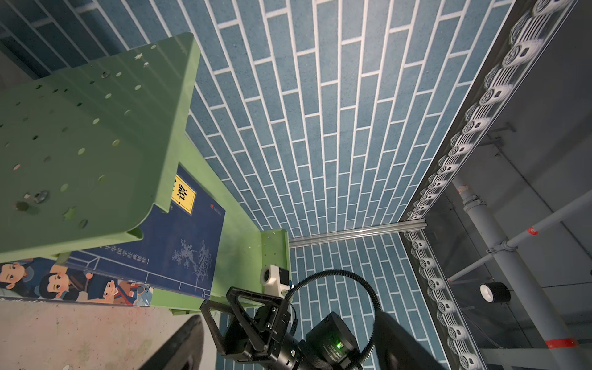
(1) What distance is the spot at pixel (459, 111) from the camera at in inches?
Solution: 19.4in.
(2) Which one is less deep in the scene, the spot at pixel (67, 188) or the spot at pixel (136, 34)?
Solution: The spot at pixel (67, 188).
(3) Give me the range from the camera to the spot at pixel (127, 226). I need it in inches.
Solution: 4.6in.
(4) what is distance of the spot at pixel (167, 201) to the camera
I need it in inches.
Solution: 5.2in.
(5) What's the depth of the spot at pixel (446, 142) in this frame in inches?
Solution: 22.3in.
(6) How far away from the viewer does the spot at pixel (79, 301) sit in inches?
Solution: 10.0in.
(7) Distance from the spot at pixel (167, 201) to the spot at pixel (67, 188) in inches?
Solution: 3.0in.
